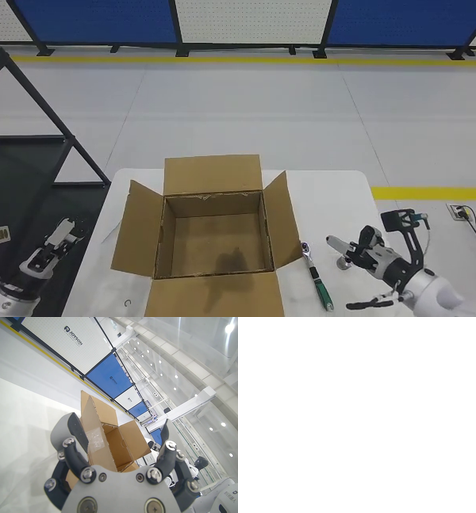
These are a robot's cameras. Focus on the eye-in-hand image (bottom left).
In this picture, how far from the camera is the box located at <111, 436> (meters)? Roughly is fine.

0.62 meters

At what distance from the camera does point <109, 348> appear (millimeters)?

2098 millimeters

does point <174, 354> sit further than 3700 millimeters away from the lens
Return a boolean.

True

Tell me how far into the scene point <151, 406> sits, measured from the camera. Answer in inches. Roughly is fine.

266 inches

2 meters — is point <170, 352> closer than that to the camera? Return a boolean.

False

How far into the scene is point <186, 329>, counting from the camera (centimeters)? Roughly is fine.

384 centimeters

